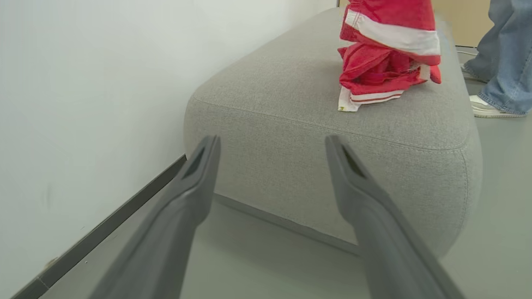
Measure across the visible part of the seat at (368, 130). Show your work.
Actual size ~ 56.7 cm
Opposite edges: (186, 112), (479, 142)
Size in the image = sqrt((479 - 186)**2 + (142 - 112)**2) = 295 px
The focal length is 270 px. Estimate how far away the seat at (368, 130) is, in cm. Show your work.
Distance from the camera = focal length * actual size / size in the image = 270 * 56.7 / 295 = 51.9 cm
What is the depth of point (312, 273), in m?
0.597
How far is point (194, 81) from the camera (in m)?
0.870
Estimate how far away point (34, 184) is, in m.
0.532
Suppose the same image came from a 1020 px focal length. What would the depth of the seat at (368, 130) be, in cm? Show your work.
Distance from the camera = focal length * actual size / size in the image = 1020 * 56.7 / 295 = 196.0 cm
